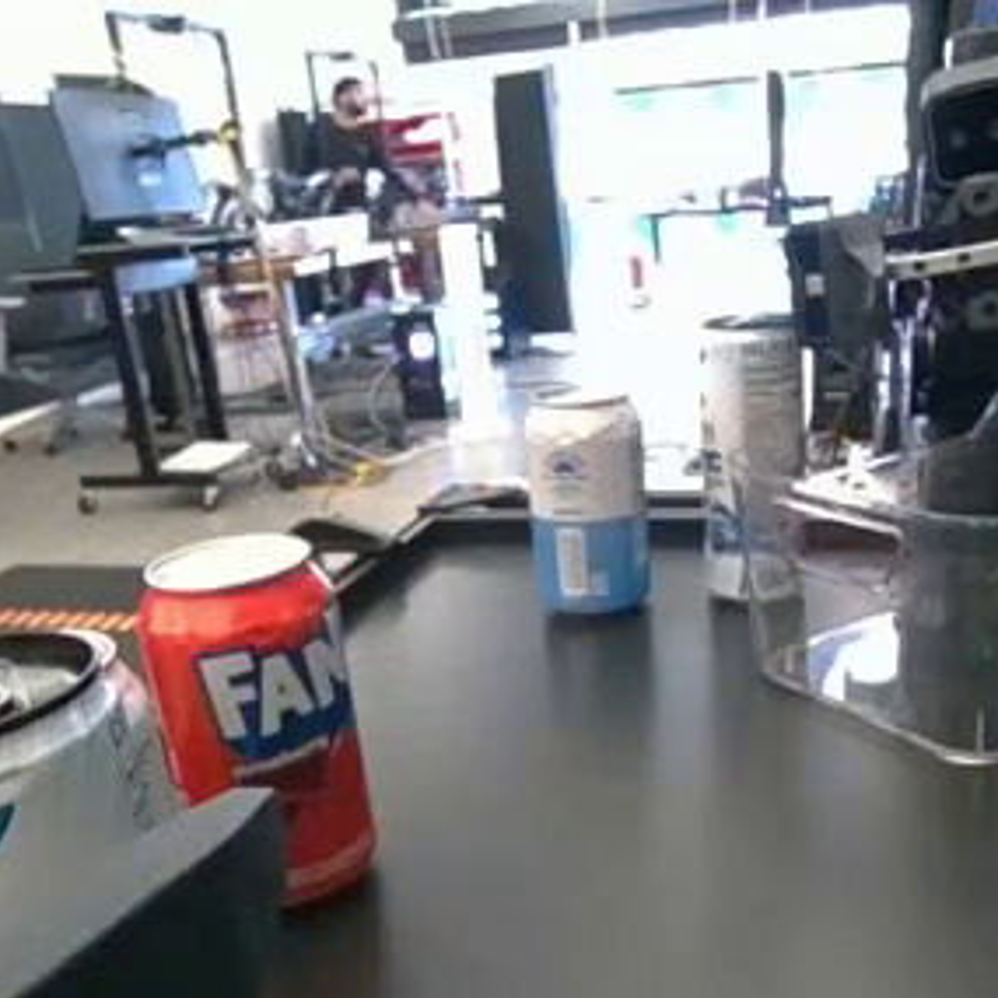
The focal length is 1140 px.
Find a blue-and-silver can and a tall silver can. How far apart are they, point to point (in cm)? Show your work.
Blue-and-silver can: pixel (586, 432), depth ≈ 61.2 cm
Tall silver can: pixel (747, 351), depth ≈ 59.7 cm
Difference in the image plane ≈ 9.4 cm
Depth difference = 61.2 - 59.7 = 1.5 cm
Total distance = √(difference in the image plane² + depth difference²) = √(9.4² + 1.5²) = 9.5 cm
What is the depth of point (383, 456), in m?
4.624
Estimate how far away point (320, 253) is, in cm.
485.9
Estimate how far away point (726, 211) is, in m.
4.683
